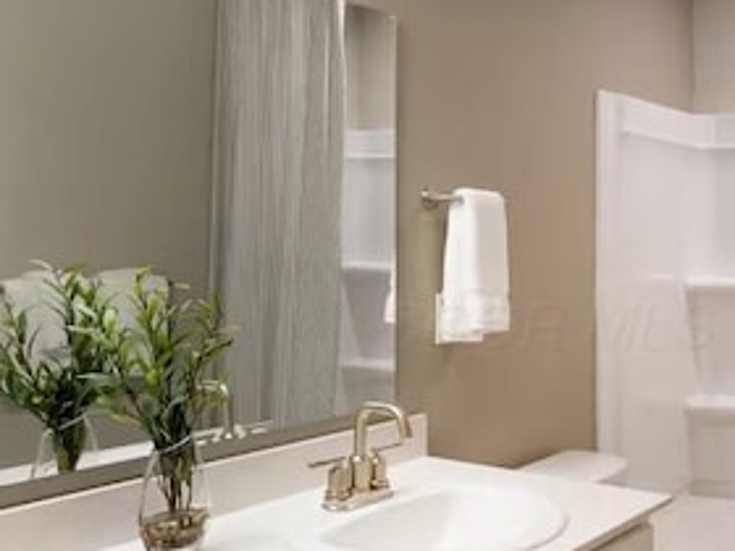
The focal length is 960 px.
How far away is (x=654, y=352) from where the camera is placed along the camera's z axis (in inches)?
126

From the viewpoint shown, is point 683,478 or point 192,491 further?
point 683,478

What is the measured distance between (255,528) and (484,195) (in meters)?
0.96

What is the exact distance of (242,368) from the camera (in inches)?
73.7

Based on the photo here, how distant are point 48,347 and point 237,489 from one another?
449 mm

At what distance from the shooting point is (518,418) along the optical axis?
8.42ft

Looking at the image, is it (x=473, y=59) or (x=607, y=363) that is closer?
(x=473, y=59)

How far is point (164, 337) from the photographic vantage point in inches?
65.0

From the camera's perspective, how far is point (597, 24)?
2.90 metres

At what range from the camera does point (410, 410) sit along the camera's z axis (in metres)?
2.24

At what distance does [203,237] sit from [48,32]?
0.41 metres

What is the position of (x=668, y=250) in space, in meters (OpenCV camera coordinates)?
(1.05, -0.09, 3.26)

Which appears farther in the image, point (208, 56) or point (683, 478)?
point (683, 478)

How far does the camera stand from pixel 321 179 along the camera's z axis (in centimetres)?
205

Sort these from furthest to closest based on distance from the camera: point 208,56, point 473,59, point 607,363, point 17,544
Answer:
1. point 607,363
2. point 473,59
3. point 208,56
4. point 17,544

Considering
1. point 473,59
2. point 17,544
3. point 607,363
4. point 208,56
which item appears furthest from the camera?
point 607,363

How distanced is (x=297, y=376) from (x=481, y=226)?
1.89ft

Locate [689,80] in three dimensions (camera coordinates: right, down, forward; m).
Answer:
(1.18, -0.73, 3.44)

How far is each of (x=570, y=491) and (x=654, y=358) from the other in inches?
57.0

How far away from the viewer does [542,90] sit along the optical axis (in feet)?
8.71

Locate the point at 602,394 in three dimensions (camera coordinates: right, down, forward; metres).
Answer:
(0.73, 0.37, 2.91)

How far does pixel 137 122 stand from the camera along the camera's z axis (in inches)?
68.0

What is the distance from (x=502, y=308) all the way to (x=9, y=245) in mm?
1107
